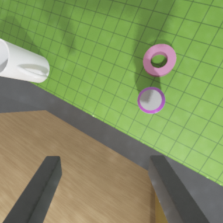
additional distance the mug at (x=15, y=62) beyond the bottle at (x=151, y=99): 7.5 centimetres
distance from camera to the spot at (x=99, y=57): 33.5 centimetres
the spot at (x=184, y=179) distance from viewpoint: 91.2 centimetres
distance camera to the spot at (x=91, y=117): 106.8 centimetres
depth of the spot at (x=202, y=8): 27.3 centimetres
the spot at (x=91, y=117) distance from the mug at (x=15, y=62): 80.1 centimetres
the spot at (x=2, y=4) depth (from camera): 41.3 centimetres
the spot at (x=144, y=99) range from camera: 21.0 centimetres
